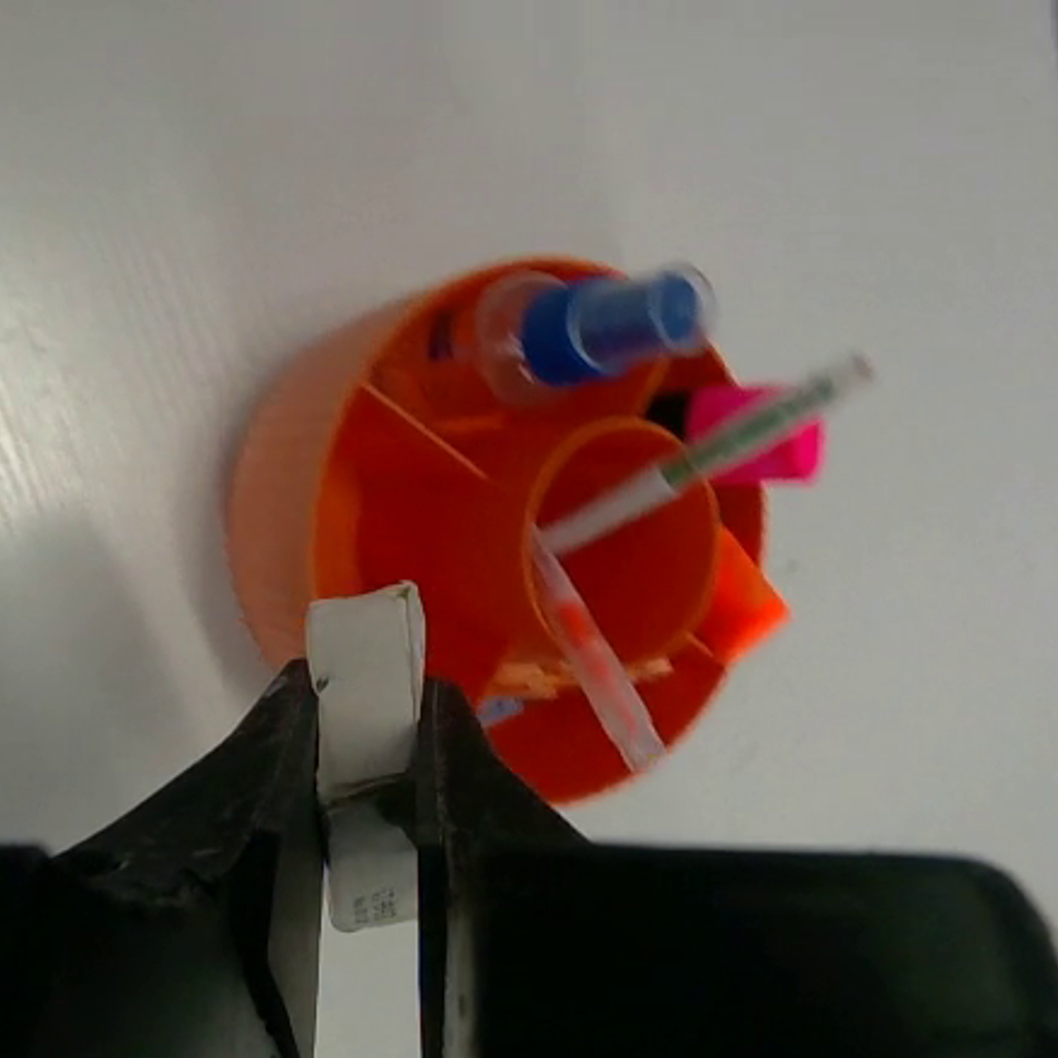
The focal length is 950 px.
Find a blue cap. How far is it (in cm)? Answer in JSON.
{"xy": [595, 327], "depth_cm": 21.7}
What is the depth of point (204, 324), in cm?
29.8
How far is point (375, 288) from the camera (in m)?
0.32
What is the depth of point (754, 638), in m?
0.27
